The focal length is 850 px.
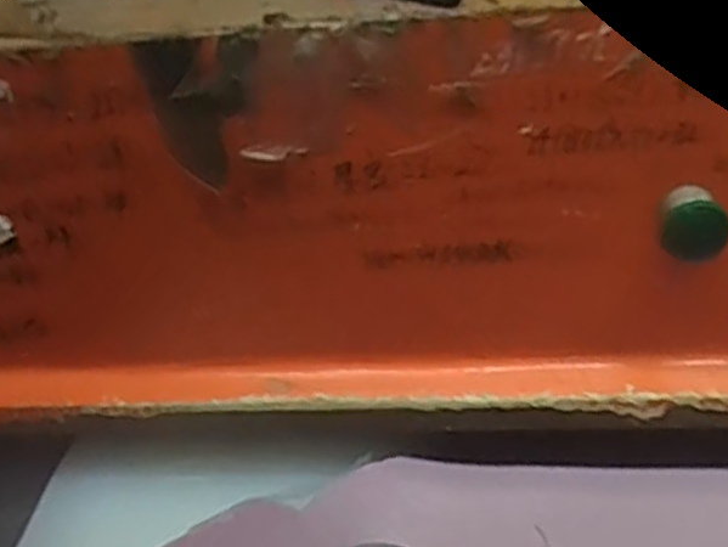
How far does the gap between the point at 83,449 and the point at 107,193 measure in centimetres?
21.4

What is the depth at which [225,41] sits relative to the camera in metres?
0.410

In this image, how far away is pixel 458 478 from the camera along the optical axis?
549 millimetres

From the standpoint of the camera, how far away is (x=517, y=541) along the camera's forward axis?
499 millimetres

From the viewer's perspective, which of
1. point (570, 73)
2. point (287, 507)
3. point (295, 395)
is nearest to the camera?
point (570, 73)

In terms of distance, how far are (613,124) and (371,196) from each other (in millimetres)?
133

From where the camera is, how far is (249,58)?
1.372 ft

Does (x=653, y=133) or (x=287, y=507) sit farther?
(x=287, y=507)

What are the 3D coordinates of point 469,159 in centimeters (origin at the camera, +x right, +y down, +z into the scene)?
(5.6, -6.0, 45.4)

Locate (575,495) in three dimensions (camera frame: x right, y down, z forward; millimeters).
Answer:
(133, 140, 534)

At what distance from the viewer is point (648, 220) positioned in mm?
467

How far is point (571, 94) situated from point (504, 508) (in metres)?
0.255

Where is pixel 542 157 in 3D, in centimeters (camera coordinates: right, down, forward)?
(9.5, -6.2, 45.4)

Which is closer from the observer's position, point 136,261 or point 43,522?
point 136,261

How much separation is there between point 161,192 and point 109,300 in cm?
9.4

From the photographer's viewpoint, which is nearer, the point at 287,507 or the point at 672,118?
the point at 672,118

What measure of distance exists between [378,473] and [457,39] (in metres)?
0.274

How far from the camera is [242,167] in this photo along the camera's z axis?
18.13 inches

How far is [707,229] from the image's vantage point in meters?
0.440

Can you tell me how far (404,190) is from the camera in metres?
0.469

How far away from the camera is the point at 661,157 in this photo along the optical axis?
44.4 cm

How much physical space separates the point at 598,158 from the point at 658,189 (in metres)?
0.037

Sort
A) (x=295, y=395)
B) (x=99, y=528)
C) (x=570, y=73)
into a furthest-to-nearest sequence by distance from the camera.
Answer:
1. (x=99, y=528)
2. (x=295, y=395)
3. (x=570, y=73)
